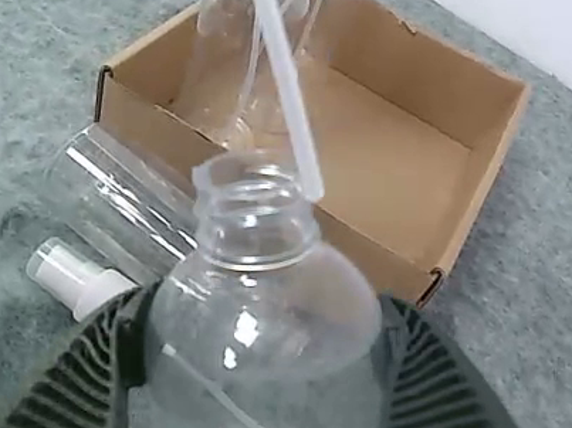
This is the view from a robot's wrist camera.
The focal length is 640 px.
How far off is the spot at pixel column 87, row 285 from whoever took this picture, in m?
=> 0.226m
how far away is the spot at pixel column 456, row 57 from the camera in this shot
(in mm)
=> 320mm
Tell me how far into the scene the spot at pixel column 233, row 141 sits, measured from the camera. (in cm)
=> 29.7cm
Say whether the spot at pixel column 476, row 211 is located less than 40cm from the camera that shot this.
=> yes
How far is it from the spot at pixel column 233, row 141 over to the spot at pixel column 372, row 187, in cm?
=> 7.1cm
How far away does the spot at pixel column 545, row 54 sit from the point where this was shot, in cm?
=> 41.6cm
